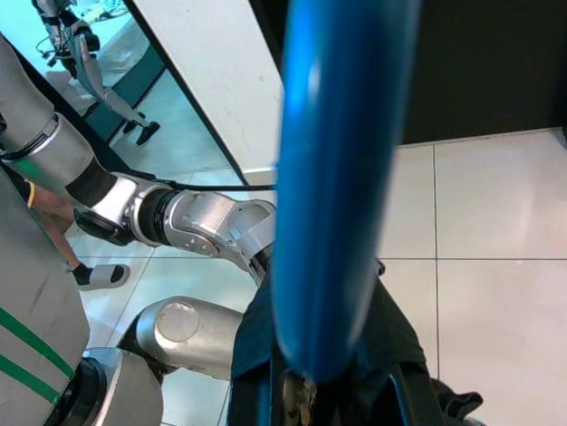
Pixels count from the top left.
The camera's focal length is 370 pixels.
* **the spot at pixel <77, 384> depth:** 35.0 cm
* **the spot at pixel <209, 83> ↔ the spot at pixel <204, 103> distance:** 6.3 cm
* **more remote of the spot at pixel <59, 139> and the spot at pixel <552, 198>:** the spot at pixel <552, 198>
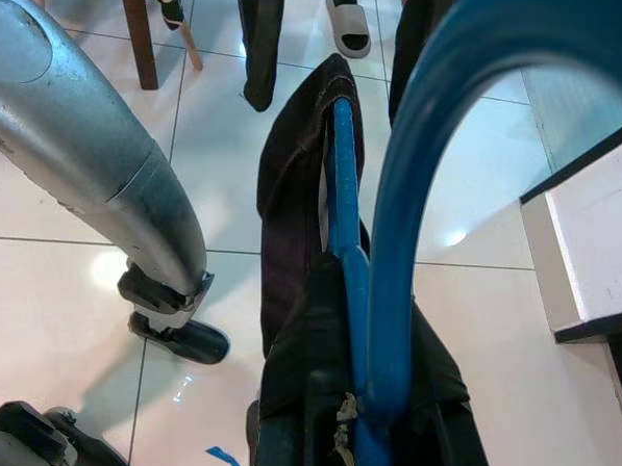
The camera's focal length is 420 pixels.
* **the spot at pixel <404, 393> depth:** 6.1 cm
* **the spot at pixel <429, 388> ↔ the spot at pixel <174, 394> distance:** 71.5 cm
* **more remote of the spot at pixel <562, 134> and the spot at pixel <191, 338>:** the spot at pixel <562, 134>
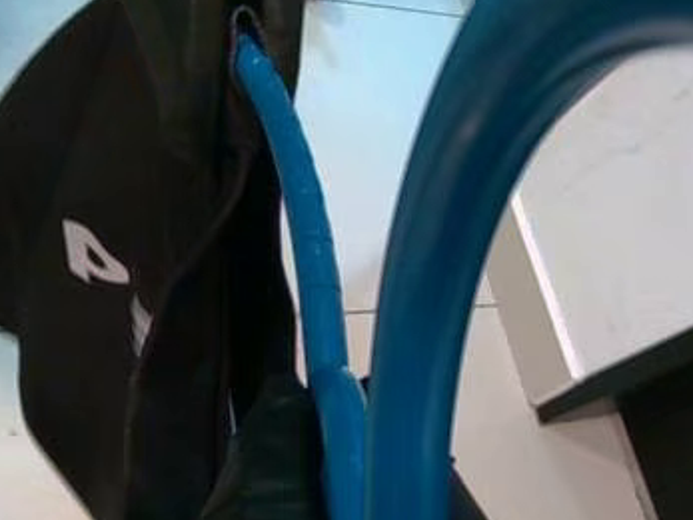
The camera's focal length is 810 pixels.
* **the spot at pixel <312, 313> depth:** 9.4 cm
* **the spot at pixel <566, 77> ↔ the spot at pixel <312, 313> distance:** 4.1 cm
* **more remote of the spot at pixel <350, 467> and the spot at pixel <318, 243>:** the spot at pixel <318, 243>
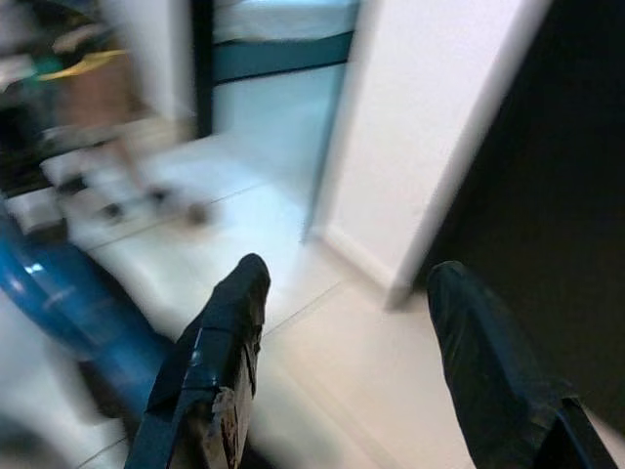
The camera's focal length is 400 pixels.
* **the spot at pixel <335, 185> depth:** 108.0 cm
* **the spot at pixel <209, 343> ↔ the spot at pixel <350, 378> distance:** 90.8 cm
* **more remote of the spot at pixel <209, 343> and the spot at pixel <350, 378>:** the spot at pixel <350, 378>
